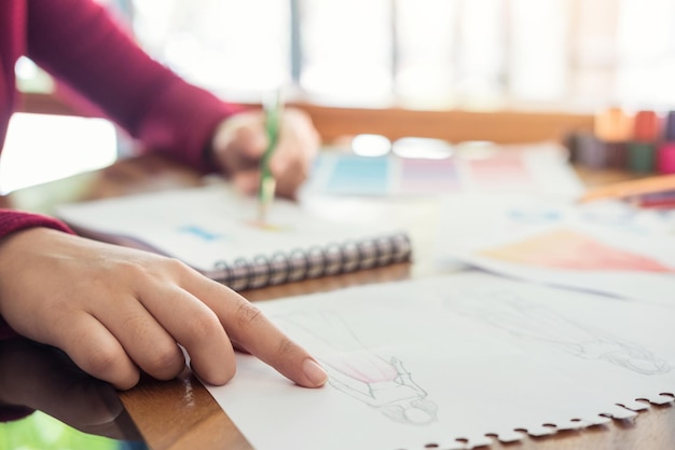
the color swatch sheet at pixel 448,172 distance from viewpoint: 124 cm
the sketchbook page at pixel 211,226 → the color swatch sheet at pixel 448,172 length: 35 cm
